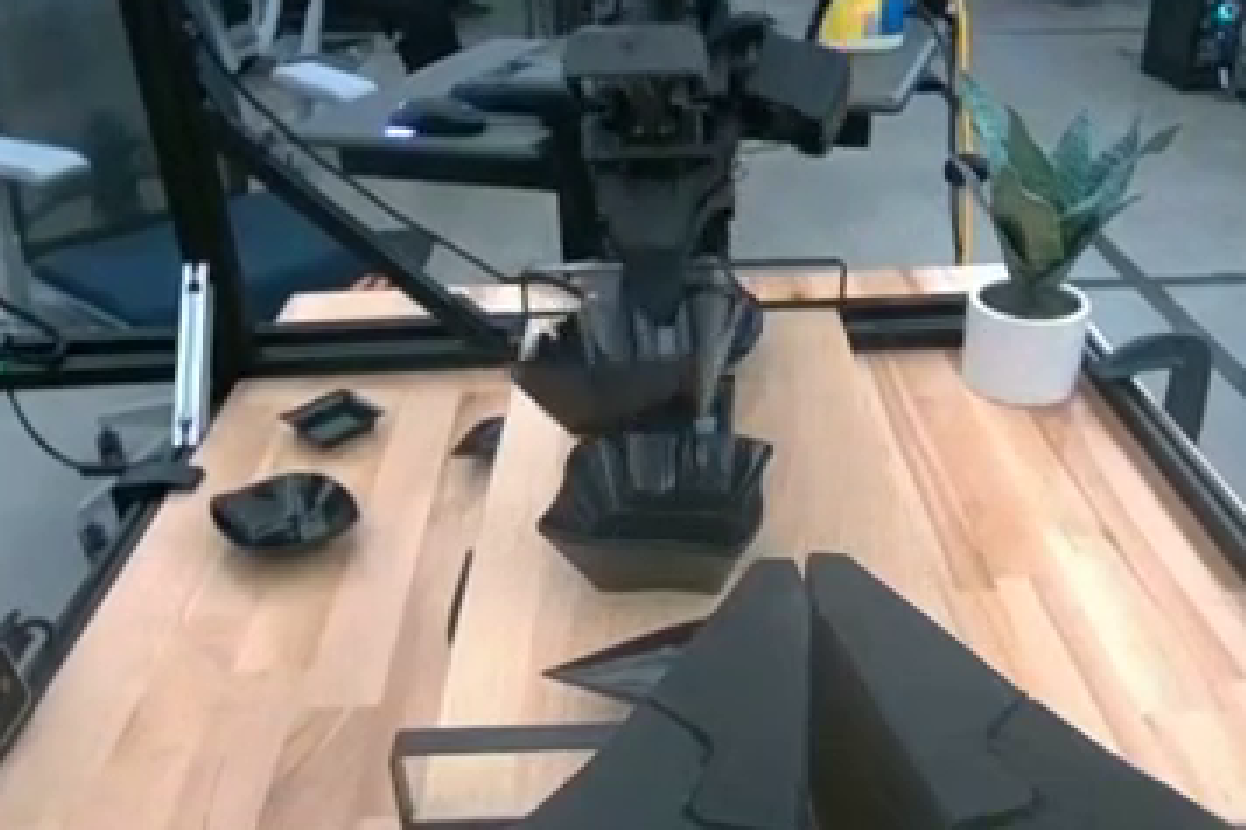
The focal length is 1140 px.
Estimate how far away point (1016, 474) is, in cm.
82.1
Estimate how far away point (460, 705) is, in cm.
41.9
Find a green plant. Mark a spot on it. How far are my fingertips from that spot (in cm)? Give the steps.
Where the fingertips would meet: at (809, 605), depth ≈ 10.9 cm
Green plant: at (1051, 197), depth ≈ 82.3 cm
Forward = object depth - fingertip depth = 82.3 - 10.9 = 71.4 cm
Right of the fingertips ≈ 24.6 cm
Down from the fingertips ≈ -17.4 cm
Total distance = √(forward² + right² + down²) = √(71.4² + 24.6² + (-17.4)²) = 77.5 cm
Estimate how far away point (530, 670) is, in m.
0.435
